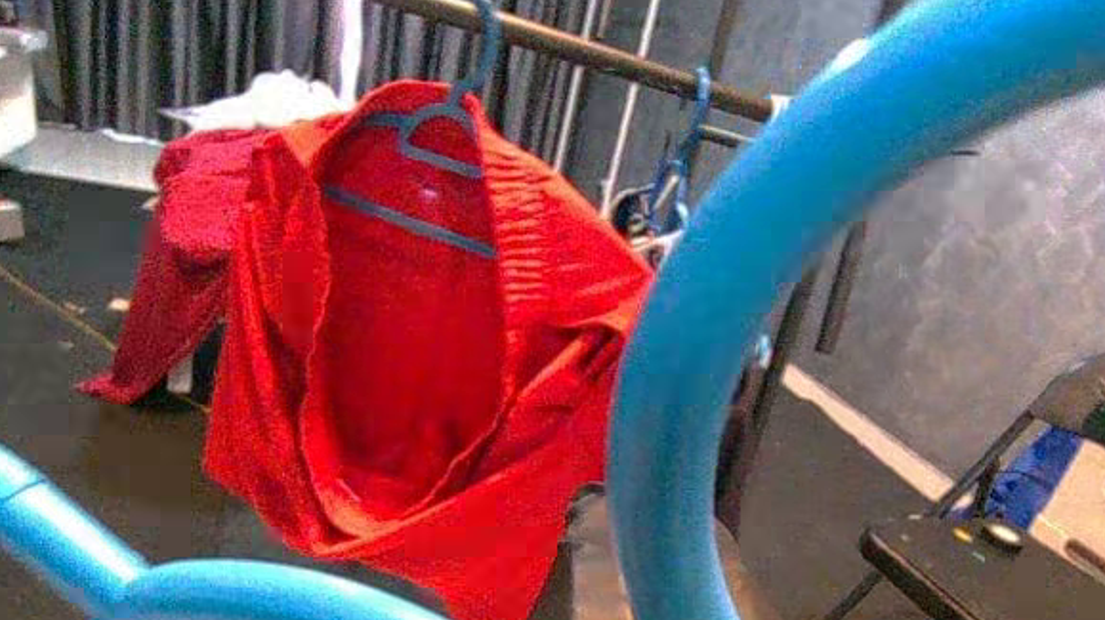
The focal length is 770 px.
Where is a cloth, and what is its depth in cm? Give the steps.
Pixel: (415, 386)
Edges: (316, 556), (508, 143)
Size in the image = √((508 − 316)² + (556 − 143)²) = 455 px
True size ≈ 34.4 cm
Depth = focal length × true size / size in the image = 770 × 34.4 / 455 = 58.2 cm
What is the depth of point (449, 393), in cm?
61.3
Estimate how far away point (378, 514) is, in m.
0.615
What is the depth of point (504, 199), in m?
0.493
